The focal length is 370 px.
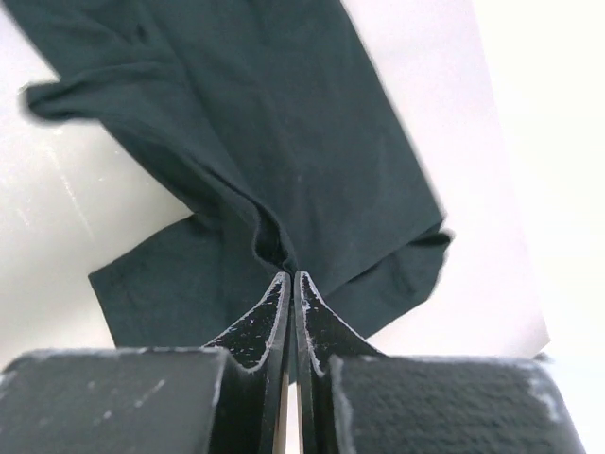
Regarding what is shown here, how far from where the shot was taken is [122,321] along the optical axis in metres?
0.326

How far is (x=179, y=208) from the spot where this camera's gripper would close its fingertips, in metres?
0.224

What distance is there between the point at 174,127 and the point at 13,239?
156 mm

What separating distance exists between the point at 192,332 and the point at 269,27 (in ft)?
1.003

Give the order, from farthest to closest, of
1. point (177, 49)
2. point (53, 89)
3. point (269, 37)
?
point (269, 37) → point (177, 49) → point (53, 89)

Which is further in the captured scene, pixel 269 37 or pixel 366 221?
pixel 366 221

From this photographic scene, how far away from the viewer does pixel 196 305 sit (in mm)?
352

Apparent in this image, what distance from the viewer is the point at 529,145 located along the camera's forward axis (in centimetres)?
49.4

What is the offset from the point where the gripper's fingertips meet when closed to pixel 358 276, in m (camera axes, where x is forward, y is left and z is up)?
(0.268, -0.067, -0.032)

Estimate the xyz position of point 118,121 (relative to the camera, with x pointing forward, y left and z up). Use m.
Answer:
(0.307, 0.153, 0.091)

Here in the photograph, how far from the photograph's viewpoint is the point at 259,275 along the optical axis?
36.5 centimetres

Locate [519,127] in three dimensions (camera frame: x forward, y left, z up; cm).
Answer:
(49.5, -29.3, 13.9)

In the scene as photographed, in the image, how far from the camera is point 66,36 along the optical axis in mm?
295

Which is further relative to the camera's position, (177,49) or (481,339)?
(481,339)

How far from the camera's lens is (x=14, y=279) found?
0.959ft

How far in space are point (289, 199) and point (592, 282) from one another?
43.9 centimetres

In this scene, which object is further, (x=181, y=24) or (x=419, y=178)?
(x=419, y=178)

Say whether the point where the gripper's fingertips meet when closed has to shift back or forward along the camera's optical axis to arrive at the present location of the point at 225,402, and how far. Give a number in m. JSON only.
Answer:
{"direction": "back", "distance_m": 0.116}

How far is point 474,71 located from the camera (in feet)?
1.561

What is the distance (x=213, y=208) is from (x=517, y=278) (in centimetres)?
45.3

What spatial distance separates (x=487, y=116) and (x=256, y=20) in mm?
325

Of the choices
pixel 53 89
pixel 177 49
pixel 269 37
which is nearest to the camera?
pixel 53 89

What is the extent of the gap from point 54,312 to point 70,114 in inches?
6.43

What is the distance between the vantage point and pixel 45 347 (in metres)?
0.304

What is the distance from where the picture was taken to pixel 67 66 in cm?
29.6

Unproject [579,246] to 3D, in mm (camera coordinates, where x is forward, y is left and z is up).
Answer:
(494, -374, -22)

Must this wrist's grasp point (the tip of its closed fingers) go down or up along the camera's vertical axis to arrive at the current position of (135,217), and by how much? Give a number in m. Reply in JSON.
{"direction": "up", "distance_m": 0.032}
